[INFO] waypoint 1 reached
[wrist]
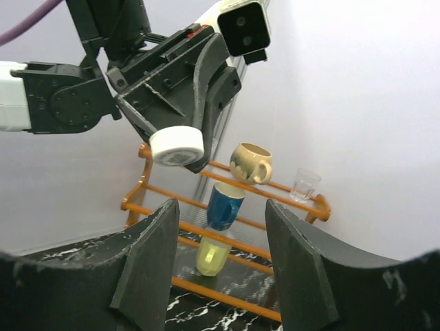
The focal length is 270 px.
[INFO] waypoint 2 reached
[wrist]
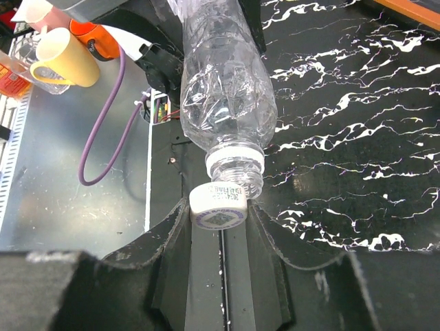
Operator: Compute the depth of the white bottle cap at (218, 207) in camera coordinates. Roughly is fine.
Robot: 0.12 metres
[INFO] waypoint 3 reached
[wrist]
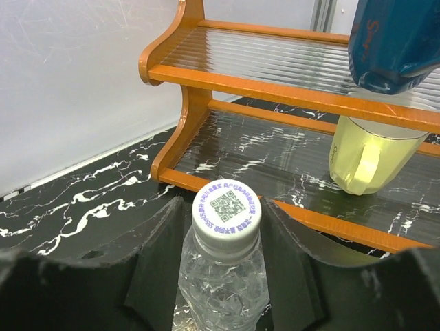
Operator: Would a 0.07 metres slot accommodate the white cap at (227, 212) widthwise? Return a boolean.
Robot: True
